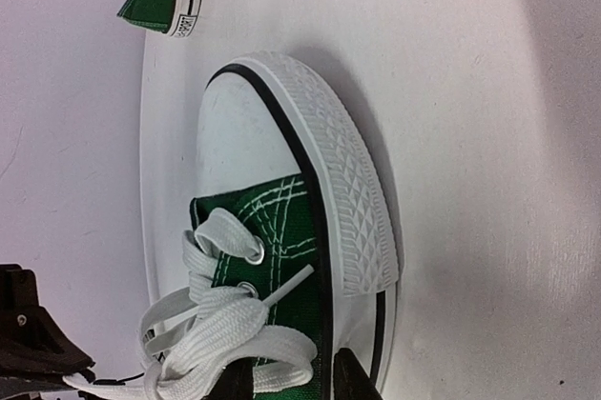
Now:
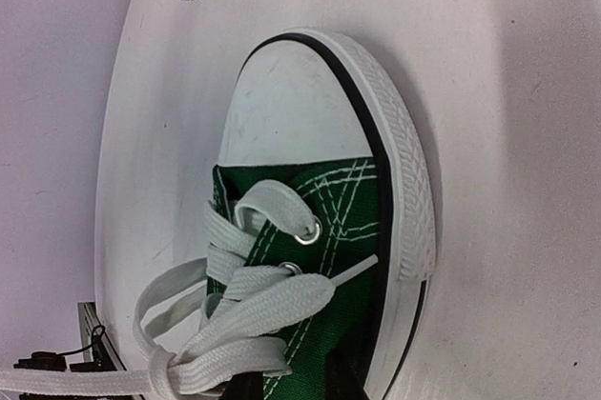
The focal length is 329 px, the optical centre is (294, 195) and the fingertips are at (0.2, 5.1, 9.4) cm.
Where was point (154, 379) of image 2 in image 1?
[147, 391]
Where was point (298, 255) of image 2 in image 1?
[251, 275]
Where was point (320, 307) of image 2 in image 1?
[255, 330]
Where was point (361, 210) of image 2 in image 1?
[295, 228]
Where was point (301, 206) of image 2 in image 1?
[241, 229]
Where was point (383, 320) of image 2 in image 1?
[335, 336]
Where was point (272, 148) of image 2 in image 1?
[221, 177]
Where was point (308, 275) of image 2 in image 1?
[242, 300]
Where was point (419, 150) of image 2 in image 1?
[358, 155]
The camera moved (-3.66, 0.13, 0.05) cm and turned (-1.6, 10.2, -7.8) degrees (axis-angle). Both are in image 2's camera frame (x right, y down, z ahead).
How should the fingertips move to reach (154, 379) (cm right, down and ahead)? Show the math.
Match in image 1: (147, 391)
Lens distortion: too large to triangulate
Depth ≈ 8.7 cm
Right of the camera ≈ -4.5 cm
Down from the camera ≈ 5.9 cm
From the fingertips = (right, down, depth) - fingertips = (-4.5, 5.9, 8.7) - (0.2, 5.1, 9.4) = (-4.7, 0.8, -0.7) cm
Is that point where the fingertips would close? maybe
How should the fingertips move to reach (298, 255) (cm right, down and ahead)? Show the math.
Match in image 1: (251, 275)
Lens distortion: small
Without the rotation = (251, 275) rotated by (1.6, -10.2, 7.8) degrees = (180, 258)
Parallax in x = 180 - 298 = -118 px
Pixels from centre = 180 - 294 = -114 px
Depth = (focal length · move right - pixels from centre · move ahead) / parallax = (329 · (-3.66) - (-114) · 0.05) / (-118) = (-1204.14 - (-5.7)) / (-118) = -1198.44 / (-118) = 10.2 cm
Right of the camera = (x - centre x) · depth / focal length = (298 - 294) · 10.2 / 329 = 0.1 cm
Down from the camera = (y - centre y) · depth / focal length = (255 - 195) · 10.2 / 329 = 1.9 cm
From the fingertips = (right, down, depth) - fingertips = (0.1, 1.9, 10.2) - (0.2, 5.1, 9.4) = (-0.1, -3.2, 0.8) cm
Is that point where the fingertips would close? no
